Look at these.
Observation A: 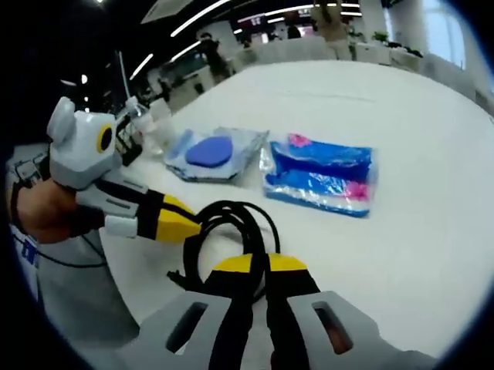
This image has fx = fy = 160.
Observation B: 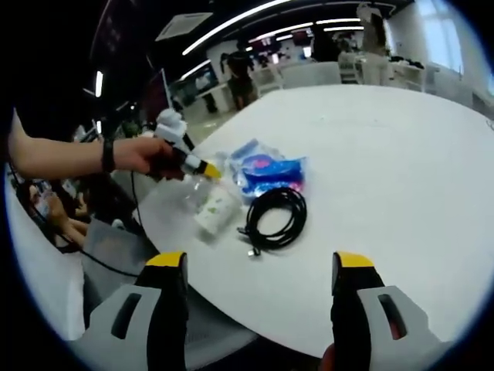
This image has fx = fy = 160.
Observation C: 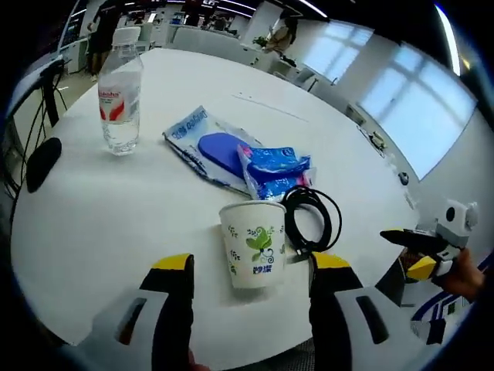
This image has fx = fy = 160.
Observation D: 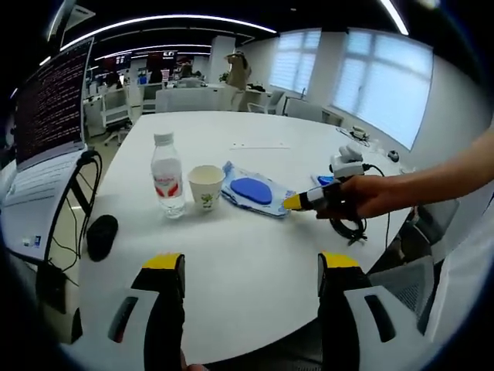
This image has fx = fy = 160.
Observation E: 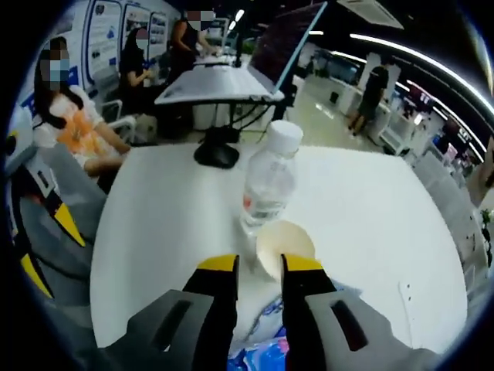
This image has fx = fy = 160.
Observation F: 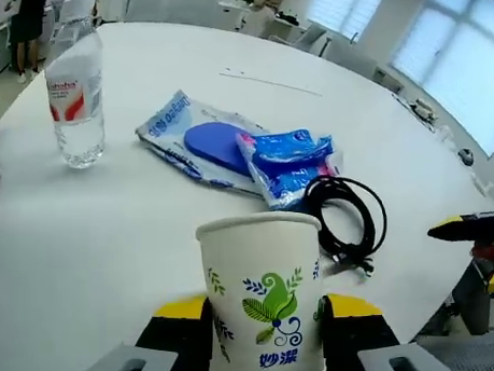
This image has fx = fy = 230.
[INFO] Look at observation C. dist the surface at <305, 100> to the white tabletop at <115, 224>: 93.7 centimeters.
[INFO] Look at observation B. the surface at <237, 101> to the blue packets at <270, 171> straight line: 332.2 centimeters.
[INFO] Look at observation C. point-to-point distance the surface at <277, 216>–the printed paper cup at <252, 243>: 3.7 centimeters.
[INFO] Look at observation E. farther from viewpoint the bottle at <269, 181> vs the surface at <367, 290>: The surface at <367, 290>.
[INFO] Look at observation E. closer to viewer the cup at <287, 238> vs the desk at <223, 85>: The cup.
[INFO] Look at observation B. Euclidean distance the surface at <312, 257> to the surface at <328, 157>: 23.3 centimeters.
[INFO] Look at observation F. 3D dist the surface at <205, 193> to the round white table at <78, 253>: 14.0 centimeters.
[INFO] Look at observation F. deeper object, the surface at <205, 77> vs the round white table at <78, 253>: The surface at <205, 77>.
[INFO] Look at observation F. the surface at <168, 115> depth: 26.8 centimeters.
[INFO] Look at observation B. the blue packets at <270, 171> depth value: 32.3 centimeters.
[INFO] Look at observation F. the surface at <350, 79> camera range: 93.3 centimeters.
